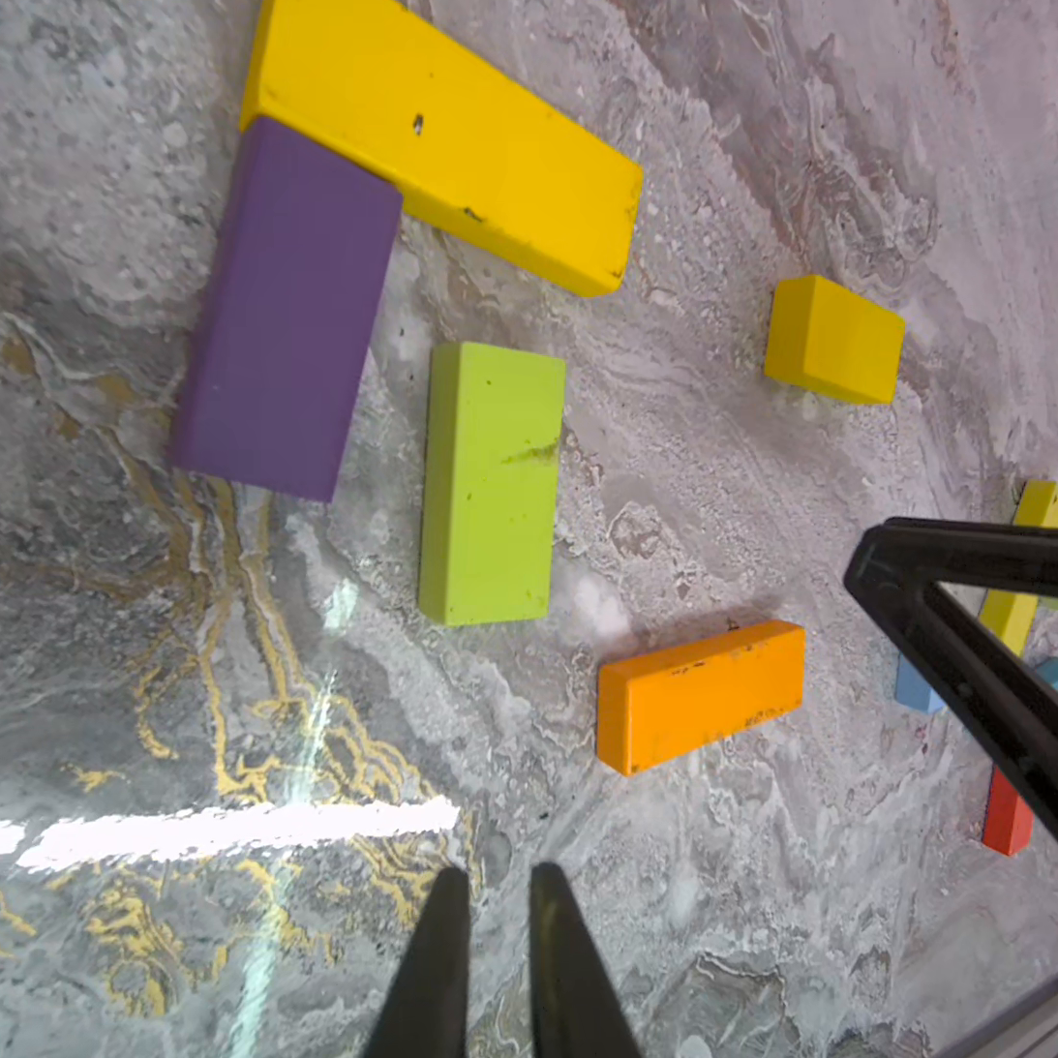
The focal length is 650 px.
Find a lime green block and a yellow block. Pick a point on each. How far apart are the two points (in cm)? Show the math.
Lime green block: pixel (498, 392), depth: about 14.8 cm
Yellow block: pixel (363, 77), depth: about 12.2 cm
Gap in the image plane: about 5.6 cm
Depth gap = 14.8 - 12.2 = 2.6 cm
Distance = sqrt(gap in the image plane^2 + depth gap^2) = sqrt(5.6^2 + 2.6^2) = 6.2 cm
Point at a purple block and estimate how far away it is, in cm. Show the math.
Location: (311, 214)
Edges: (247, 482), (327, 148)
Apparent size = sqrt((327 - 247)^2 + (482 - 148)^2) = 343 px
Real size: about 5.9 cm
Depth = focal length * real size / apparent size = 650 * 5.9 / 343 = 11.2 cm
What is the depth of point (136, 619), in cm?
12.6
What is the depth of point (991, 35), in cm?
27.9
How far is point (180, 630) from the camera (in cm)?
13.1
